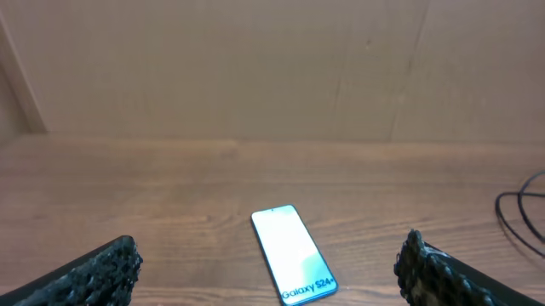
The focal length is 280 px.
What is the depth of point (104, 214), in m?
0.44
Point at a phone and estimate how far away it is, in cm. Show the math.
Pixel: (300, 270)
Endpoints: (267, 263), (315, 244)
Size in pixels = √((315 - 267)² + (263 - 244)²) = 52 px
Actual size ≈ 7.3 cm
Depth = focal length × actual size / size in pixels = 280 × 7.3 / 52 = 39.3 cm
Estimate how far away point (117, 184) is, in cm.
50.6
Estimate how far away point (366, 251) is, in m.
0.40
